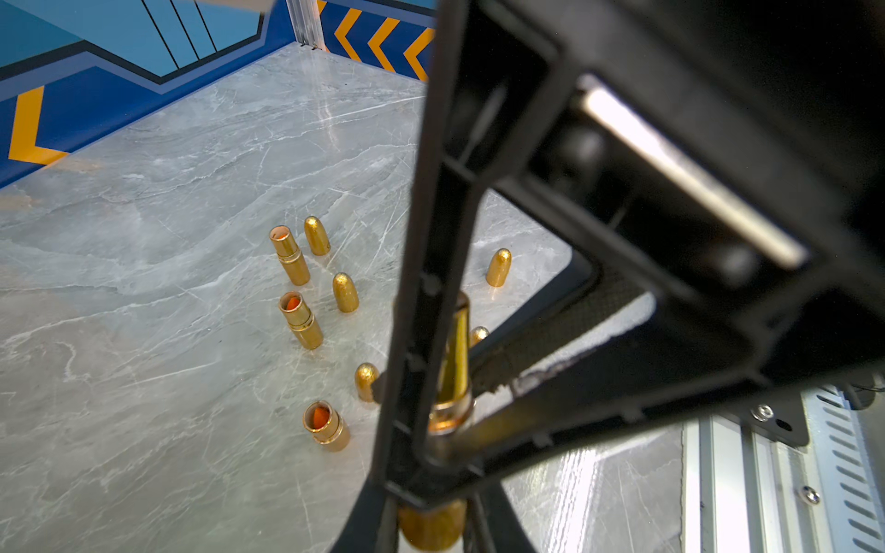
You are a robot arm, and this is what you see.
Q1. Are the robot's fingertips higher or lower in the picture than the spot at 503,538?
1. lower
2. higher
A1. 2

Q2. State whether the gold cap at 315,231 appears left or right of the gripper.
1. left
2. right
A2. 1

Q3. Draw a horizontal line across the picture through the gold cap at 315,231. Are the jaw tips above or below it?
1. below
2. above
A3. 1

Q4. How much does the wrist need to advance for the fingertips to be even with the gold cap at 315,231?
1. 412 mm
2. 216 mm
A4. 2

